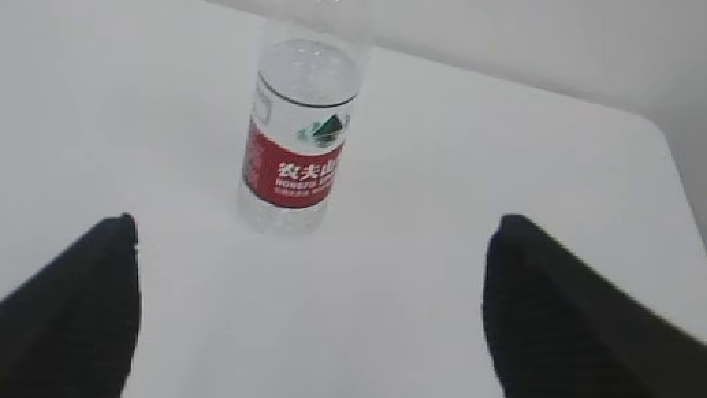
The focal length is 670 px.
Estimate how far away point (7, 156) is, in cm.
46.6
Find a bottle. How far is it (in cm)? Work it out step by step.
Position in the image: (317, 38)
Edge pixels: (261, 61), (359, 87)
Size in pixels = sqrt((359 - 261)^2 + (87 - 61)^2) = 101 px
True size: about 5.8 cm
Depth = focal length * true size / size in pixels = 670 * 5.8 / 101 = 38.5 cm
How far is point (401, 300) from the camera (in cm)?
43.5
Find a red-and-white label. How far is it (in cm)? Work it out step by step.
Position in the image: (296, 138)
Edge pixels: (249, 136), (338, 157)
Size in pixels = sqrt((338 - 249)^2 + (157 - 136)^2) = 91 px
True size: about 5.7 cm
Depth = focal length * true size / size in pixels = 670 * 5.7 / 91 = 42.0 cm
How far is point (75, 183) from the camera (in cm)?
46.0
